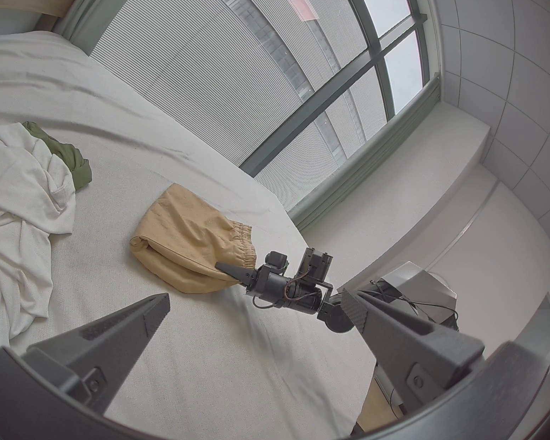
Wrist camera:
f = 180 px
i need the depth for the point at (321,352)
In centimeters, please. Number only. 47.2
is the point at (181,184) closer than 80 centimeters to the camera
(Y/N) Y
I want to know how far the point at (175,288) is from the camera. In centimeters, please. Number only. 26.6
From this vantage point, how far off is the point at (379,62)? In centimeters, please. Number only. 120.9
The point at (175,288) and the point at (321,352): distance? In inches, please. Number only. 17.9
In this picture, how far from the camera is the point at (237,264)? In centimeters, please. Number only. 34.6
